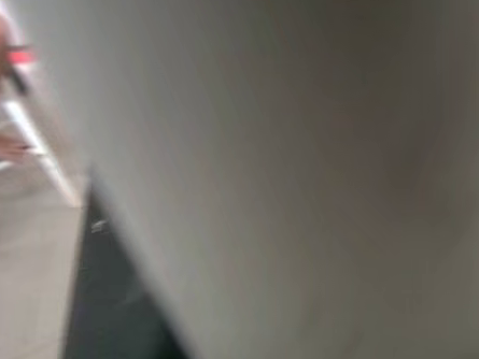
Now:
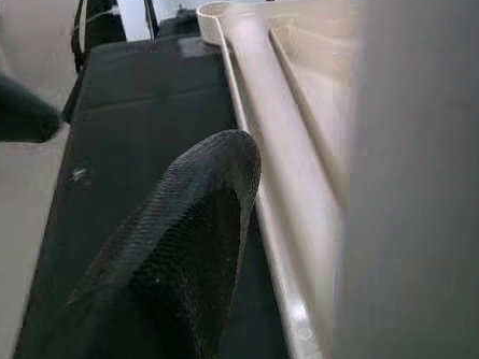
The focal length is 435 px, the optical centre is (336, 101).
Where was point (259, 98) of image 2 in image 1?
hidden
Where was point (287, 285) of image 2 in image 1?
hidden
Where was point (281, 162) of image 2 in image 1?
hidden
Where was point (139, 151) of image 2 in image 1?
hidden
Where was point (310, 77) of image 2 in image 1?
hidden
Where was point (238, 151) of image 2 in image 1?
on the gripper
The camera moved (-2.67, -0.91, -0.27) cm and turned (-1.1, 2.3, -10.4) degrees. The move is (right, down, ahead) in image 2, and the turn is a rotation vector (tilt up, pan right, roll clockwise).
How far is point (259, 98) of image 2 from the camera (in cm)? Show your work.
Match in image 1: hidden, so can't triangulate
Depth ≈ 32.3 cm
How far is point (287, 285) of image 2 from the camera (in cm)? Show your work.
Match in image 1: hidden, so can't triangulate
Depth ≈ 18.6 cm
